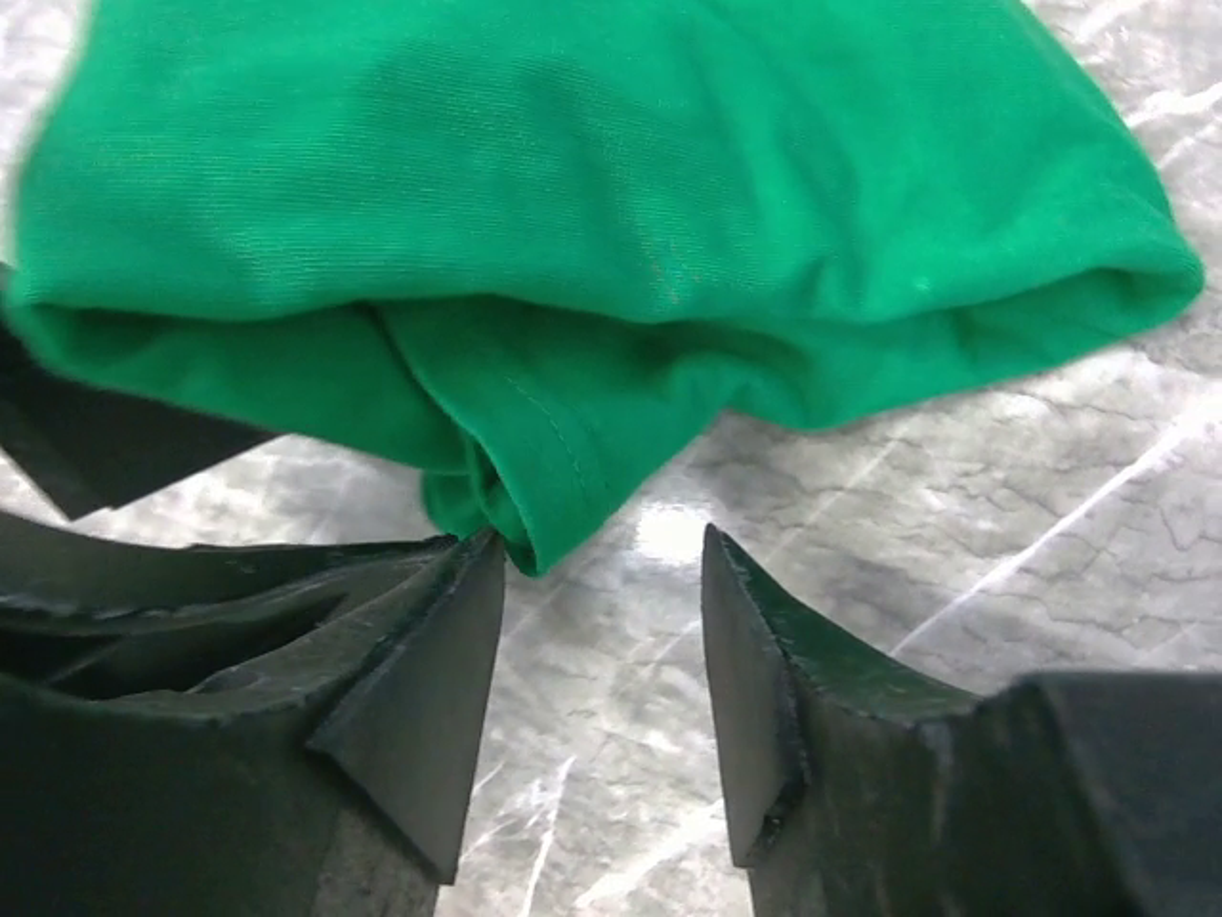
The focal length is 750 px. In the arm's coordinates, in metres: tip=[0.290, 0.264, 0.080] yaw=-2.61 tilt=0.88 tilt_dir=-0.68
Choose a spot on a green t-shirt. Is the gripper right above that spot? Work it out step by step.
Green t-shirt: pixel (554, 459)
Spot straight below the gripper: (702, 507)
Error right in the picture: about -0.007 m
Error up in the picture: about 0.018 m
Picture right, in the arm's axes = (cos(yaw), sin(yaw)) = (cos(-2.61), sin(-2.61)) = (-0.862, -0.507)
Picture up, in the arm's axes = (-sin(yaw), cos(yaw)) = (0.507, -0.862)
Move = error right * picture right + error up * picture up = -0.007 * (-0.862, -0.507) + 0.018 * (0.507, -0.862) = (0.015, -0.012) m
New position = tip + move = (0.290, 0.264) + (0.015, -0.012) = (0.305, 0.252) m
Distance to move = sqrt(0.015^2 + (-0.012)^2) = 0.019 m
Lined up (within 0.02 m)? 0.019 < 0.02, so yes
